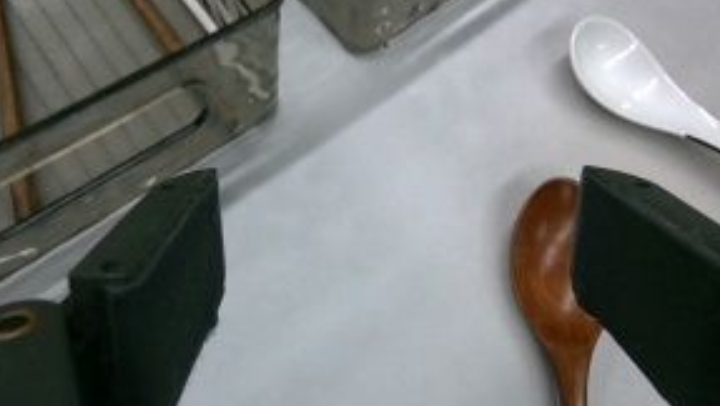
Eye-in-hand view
point [124, 88] observed depth = 144mm
point [329, 229]-to-point [533, 31] depth gap = 41mm
line length point [201, 322] to point [385, 96] = 166mm
sensor-to-point [455, 23] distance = 256mm
depth at point [385, 96] = 240mm
